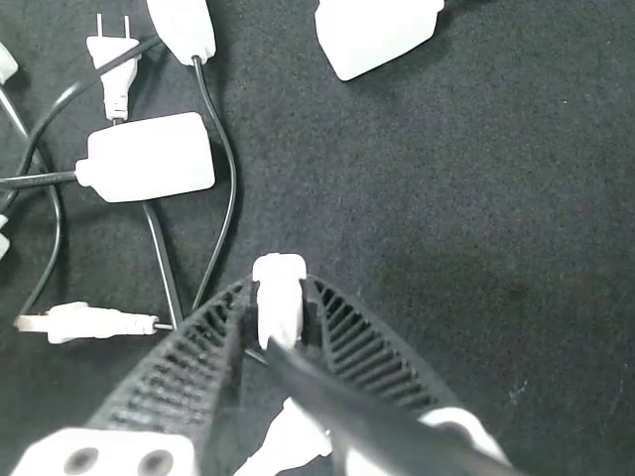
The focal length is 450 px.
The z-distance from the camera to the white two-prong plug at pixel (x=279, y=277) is 5 in.
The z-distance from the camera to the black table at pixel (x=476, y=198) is 7 in.
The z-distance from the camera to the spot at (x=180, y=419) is 3 in.
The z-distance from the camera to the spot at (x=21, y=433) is 7 in.
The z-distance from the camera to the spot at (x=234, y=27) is 9 in.
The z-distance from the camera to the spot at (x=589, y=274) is 7 in.
